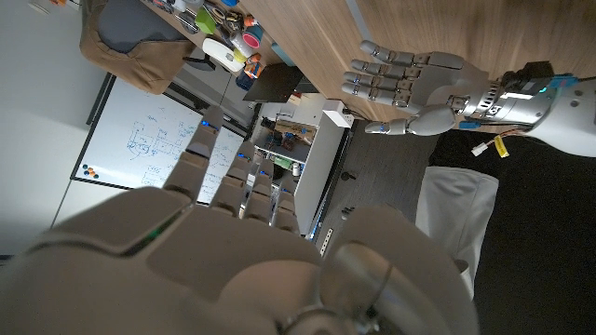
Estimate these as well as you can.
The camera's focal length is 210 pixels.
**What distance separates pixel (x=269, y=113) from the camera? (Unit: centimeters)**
220.7 cm

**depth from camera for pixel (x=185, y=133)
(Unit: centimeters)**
182.5 cm

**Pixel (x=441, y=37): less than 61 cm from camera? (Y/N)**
Y

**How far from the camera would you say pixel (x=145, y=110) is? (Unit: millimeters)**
1599 mm

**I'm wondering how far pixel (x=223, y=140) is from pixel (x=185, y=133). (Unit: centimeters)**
36.5 cm

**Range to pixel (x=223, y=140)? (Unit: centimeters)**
209.4 cm

